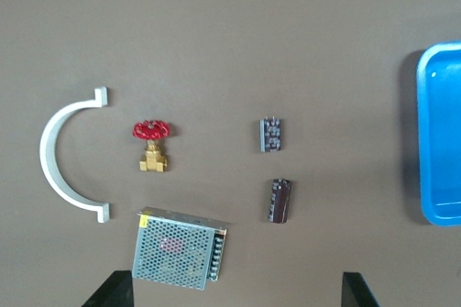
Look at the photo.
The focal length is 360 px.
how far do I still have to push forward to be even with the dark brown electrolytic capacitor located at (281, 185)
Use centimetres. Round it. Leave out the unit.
36
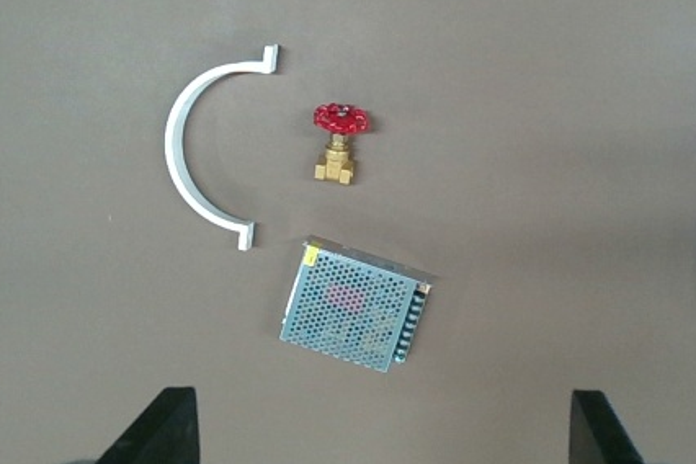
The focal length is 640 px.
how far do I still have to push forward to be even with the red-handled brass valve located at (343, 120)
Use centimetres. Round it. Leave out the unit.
43
